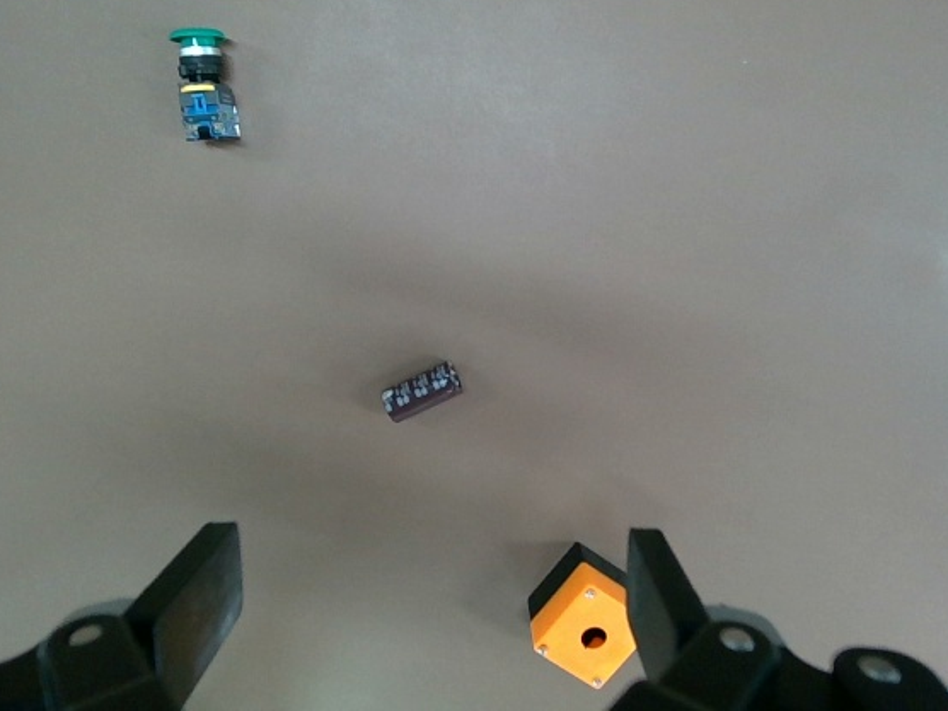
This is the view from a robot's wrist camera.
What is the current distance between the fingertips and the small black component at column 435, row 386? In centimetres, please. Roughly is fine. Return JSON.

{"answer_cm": 37}

